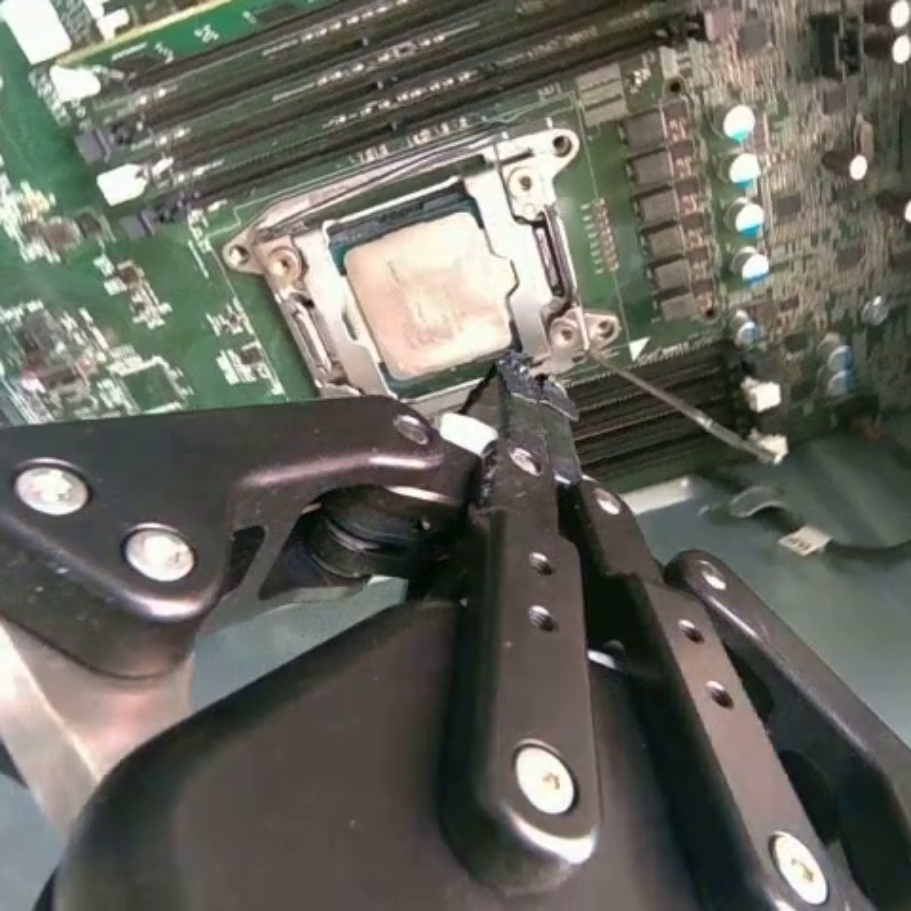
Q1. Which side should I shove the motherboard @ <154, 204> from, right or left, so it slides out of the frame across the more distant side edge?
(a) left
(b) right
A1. a

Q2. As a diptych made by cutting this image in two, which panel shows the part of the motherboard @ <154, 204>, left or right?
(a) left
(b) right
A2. a

